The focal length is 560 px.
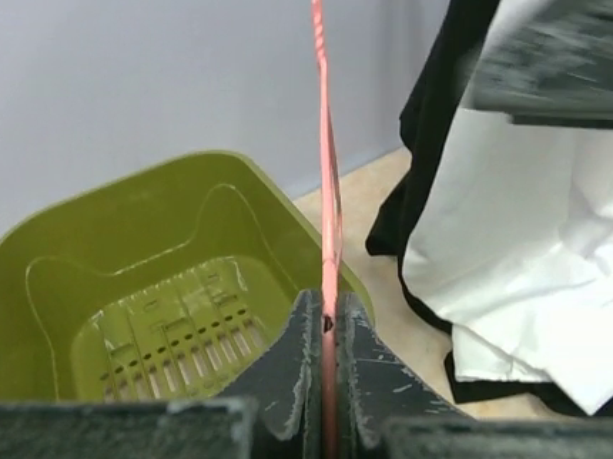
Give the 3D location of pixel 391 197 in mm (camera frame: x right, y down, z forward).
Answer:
(112, -42, 732)

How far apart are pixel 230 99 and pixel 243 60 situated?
5.3cm

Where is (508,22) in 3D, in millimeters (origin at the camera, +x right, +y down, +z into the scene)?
(129, -133, 351)

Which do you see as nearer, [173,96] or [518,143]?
[518,143]

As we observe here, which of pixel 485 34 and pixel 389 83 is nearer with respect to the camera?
pixel 485 34

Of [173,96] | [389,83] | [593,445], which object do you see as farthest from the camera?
[389,83]

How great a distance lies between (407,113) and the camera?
0.537 meters

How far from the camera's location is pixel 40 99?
0.641 metres

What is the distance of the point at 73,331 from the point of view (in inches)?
25.10

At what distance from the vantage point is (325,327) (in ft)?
0.379

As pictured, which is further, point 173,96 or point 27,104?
point 173,96

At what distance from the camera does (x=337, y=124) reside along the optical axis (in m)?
0.865

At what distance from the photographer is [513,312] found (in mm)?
522

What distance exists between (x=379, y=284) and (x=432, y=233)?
19.2cm

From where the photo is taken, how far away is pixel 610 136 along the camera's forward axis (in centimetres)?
45.5

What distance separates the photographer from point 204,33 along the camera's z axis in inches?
27.62

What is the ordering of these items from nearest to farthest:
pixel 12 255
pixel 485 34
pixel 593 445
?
1. pixel 593 445
2. pixel 485 34
3. pixel 12 255

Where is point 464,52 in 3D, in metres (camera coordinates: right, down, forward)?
(0.121, -0.136, 0.421)

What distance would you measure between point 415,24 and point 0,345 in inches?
27.86

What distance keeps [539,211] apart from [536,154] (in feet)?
0.258

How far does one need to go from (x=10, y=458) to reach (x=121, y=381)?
604mm

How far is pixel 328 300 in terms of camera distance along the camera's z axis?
0.443 ft

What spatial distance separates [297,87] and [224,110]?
0.114 m
